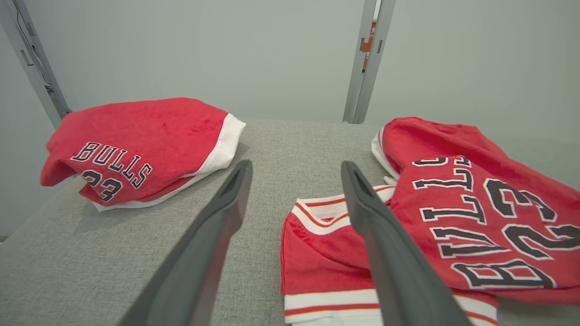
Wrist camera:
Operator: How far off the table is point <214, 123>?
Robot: Its height is 4.2 centimeters.
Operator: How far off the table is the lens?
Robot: It's 18.9 centimeters up.
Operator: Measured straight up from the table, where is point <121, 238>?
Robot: Its height is 0.0 centimeters.
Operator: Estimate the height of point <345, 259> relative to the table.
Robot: It's 2.2 centimeters up.
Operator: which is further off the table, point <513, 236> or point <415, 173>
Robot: Point <415, 173> is higher.
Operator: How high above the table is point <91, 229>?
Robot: It's 0.0 centimeters up.
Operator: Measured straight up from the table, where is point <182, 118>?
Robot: Its height is 4.9 centimeters.
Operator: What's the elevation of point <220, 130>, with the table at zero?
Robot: It's 3.6 centimeters up.
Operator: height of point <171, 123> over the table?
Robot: Its height is 4.8 centimeters.
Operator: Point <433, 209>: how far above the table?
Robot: Its height is 3.7 centimeters.
